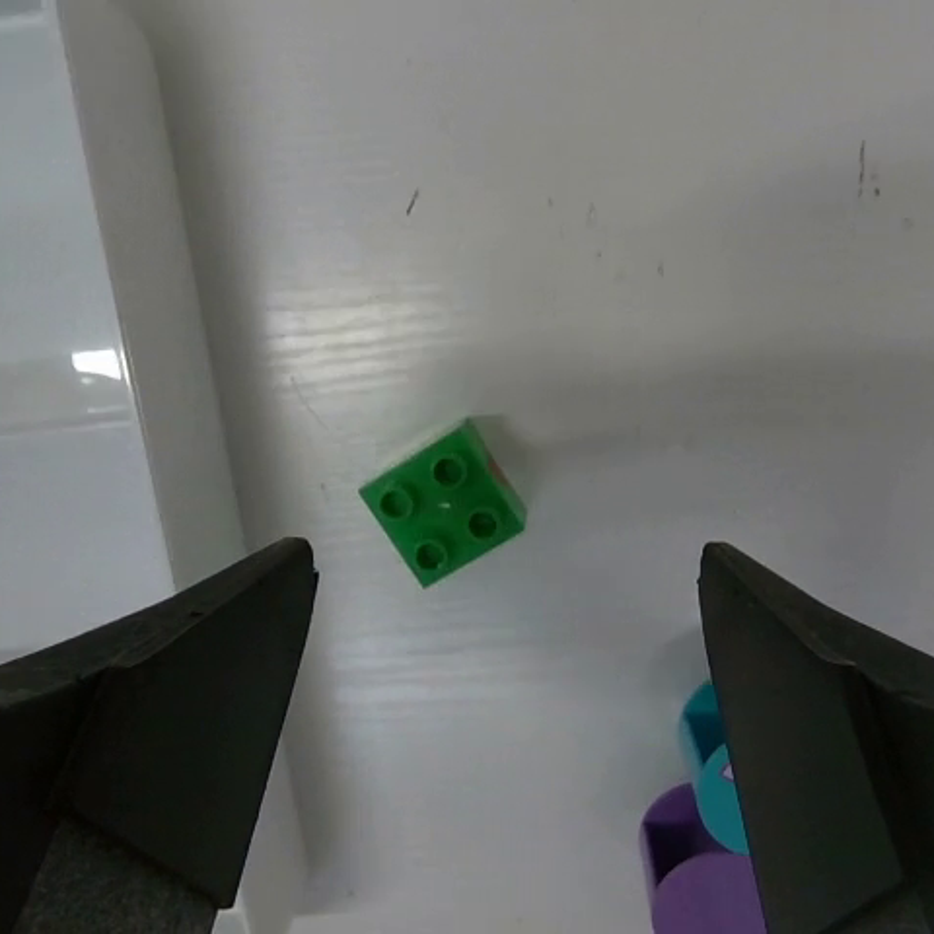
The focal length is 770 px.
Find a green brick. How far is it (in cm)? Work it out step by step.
Location: (444, 504)
Edges: (414, 456), (478, 556)
Apparent span = sqrt((478 - 414)^2 + (556 - 456)^2) = 119 px
Actual span ≈ 3.0 cm
Distance from the camera = focal length * actual span / apparent span = 770 * 3.0 / 119 = 19.4 cm
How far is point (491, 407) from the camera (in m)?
0.207
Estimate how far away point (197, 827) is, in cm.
10.0
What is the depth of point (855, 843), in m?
0.077
